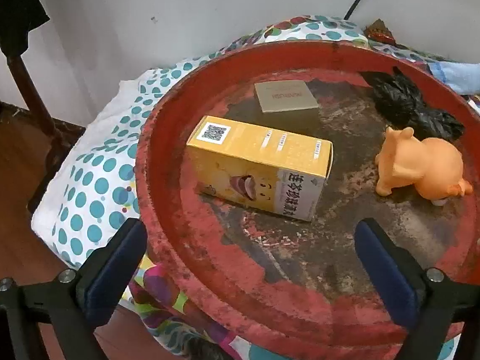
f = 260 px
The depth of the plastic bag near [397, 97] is 22.1 cm.
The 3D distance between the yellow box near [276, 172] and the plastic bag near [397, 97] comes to 16.3 cm.
